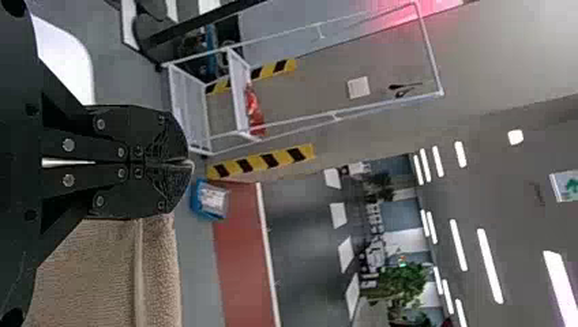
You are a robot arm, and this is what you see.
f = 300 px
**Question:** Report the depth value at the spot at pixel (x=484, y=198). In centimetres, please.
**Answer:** 476.4 centimetres.

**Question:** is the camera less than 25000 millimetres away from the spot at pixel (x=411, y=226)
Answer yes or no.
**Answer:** Yes.

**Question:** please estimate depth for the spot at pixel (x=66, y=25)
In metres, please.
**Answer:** 1.353 metres.

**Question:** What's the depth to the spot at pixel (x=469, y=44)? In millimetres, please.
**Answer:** 1672 millimetres.

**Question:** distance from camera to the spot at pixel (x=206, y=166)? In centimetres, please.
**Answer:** 212.6 centimetres.

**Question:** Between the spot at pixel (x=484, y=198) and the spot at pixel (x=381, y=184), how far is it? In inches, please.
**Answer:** 317.2 inches.

